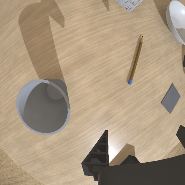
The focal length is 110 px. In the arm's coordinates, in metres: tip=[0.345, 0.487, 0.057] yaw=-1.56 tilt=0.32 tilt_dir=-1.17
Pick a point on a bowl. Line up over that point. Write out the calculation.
Bowl: at (181, 23)
Where the gripper would land: (111, 102)
Offset right in the image ≈ 0.268 m
Offset up in the image ≈ 0.268 m
Image right, in the arm's axes = (cos(yaw), sin(yaw)) = (cos(-1.56), sin(-1.56)) = (0.011, -1.000)
Image up, in the arm's axes = (-sin(yaw), cos(yaw)) = (1.000, 0.011)
Move = offset right × image right + offset up × image up = 0.268 × (0.011, -1.000) + 0.268 × (1.000, 0.011) = (0.271, -0.265) m
Goal = tip + move = (0.345, 0.487) + (0.271, -0.265) = (0.616, 0.222) m
Distance to move = √(0.271² + (-0.265)²) = 0.379 m
Already lined up (within 0.02 m)? 0.379 ≥ 0.02, so no
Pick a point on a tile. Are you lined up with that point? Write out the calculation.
Tile: at (170, 99)
Where the gripper would land: (111, 102)
Offset right in the image ≈ 0.213 m
Offset up in the image ≈ -0.008 m, after correcting for the viewing angle (in raw pixels, the point is above the landing spot)
Image right, in the arm's axes = (cos(yaw), sin(yaw)) = (cos(-1.56), sin(-1.56)) = (0.011, -1.000)
Image up, in the arm's axes = (-sin(yaw), cos(yaw)) = (1.000, 0.011)
Move = offset right × image right + offset up × image up = 0.213 × (0.011, -1.000) + (-0.008) × (1.000, 0.011) = (-0.006, -0.213) m
Goal = tip + move = (0.345, 0.487) + (-0.006, -0.213) = (0.339, 0.274) m
Distance to move = √((-0.006)² + (-0.213)²) = 0.213 m
Lined up (within 0.02 m)? 0.213 ≥ 0.02, so no
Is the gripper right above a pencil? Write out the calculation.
Pencil: at (135, 61)
Where the gripper would land: (111, 102)
Offset right in the image ≈ 0.057 m
Offset up in the image ≈ 0.096 m
Image right, in the arm's axes = (cos(yaw), sin(yaw)) = (cos(-1.56), sin(-1.56)) = (0.011, -1.000)
Image up, in the arm's axes = (-sin(yaw), cos(yaw)) = (1.000, 0.011)
Move = offset right × image right + offset up × image up = 0.057 × (0.011, -1.000) + 0.096 × (1.000, 0.011) = (0.097, -0.056) m
Goal = tip + move = (0.345, 0.487) + (0.097, -0.056) = (0.442, 0.431) m
Distance to move = √(0.097² + (-0.056)²) = 0.112 m
Lined up (within 0.02 m)? 0.112 ≥ 0.02, so no
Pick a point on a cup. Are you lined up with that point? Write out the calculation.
Cup: at (44, 106)
Where the gripper would land: (111, 102)
Offset right in the image ≈ -0.137 m
Offset up in the image ≈ 0.017 m, after correcting for the viewing angle (in raw pixels, the point is below the landing spot)
Image right, in the arm's axes = (cos(yaw), sin(yaw)) = (cos(-1.56), sin(-1.56)) = (0.011, -1.000)
Image up, in the arm's axes = (-sin(yaw), cos(yaw)) = (1.000, 0.011)
Move = offset right × image right + offset up × image up = -0.137 × (0.011, -1.000) + 0.017 × (1.000, 0.011) = (0.015, 0.137) m
Goal = tip + move = (0.345, 0.487) + (0.015, 0.137) = (0.360, 0.624) m
Distance to move = √(0.015² + 0.137²) = 0.138 m
Lined up (within 0.02 m)? 0.138 ≥ 0.02, so no
